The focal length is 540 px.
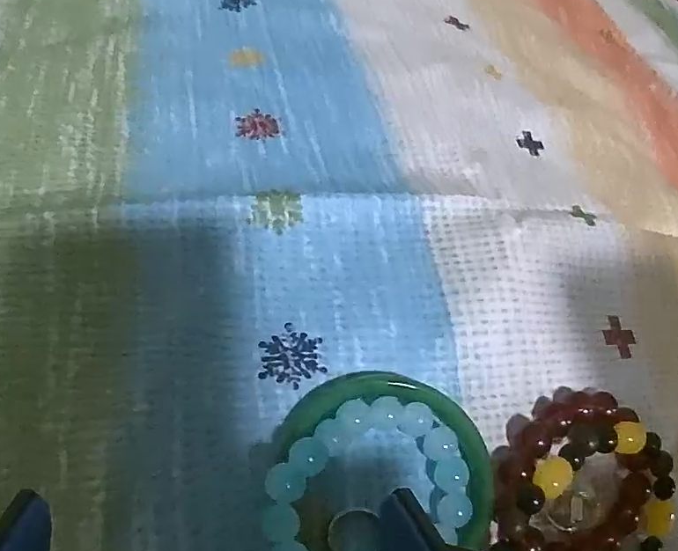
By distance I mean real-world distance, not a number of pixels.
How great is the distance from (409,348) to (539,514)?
75 mm

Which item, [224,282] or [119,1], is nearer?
[224,282]

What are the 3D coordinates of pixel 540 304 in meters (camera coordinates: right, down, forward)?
(0.082, 0.009, 0.210)

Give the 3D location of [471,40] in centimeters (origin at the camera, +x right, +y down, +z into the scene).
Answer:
(9.1, -15.2, 32.2)

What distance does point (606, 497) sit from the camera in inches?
6.92

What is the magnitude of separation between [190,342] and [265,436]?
4.0 centimetres

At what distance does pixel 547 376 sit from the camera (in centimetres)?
19.5

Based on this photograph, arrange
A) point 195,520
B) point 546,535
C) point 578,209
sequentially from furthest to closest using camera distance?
point 578,209, point 546,535, point 195,520

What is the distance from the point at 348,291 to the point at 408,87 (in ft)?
0.45

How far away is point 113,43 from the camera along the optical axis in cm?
25.5

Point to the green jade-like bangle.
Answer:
(391,389)

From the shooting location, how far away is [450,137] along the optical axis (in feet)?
0.84

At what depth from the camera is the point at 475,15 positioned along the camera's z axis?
1.138ft

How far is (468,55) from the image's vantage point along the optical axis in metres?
0.31

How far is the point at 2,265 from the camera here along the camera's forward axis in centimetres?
17.0

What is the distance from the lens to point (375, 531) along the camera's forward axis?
0.15 meters

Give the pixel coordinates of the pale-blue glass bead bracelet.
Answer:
[369, 486]

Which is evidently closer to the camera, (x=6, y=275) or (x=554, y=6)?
(x=6, y=275)

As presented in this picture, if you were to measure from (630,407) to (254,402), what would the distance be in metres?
0.15
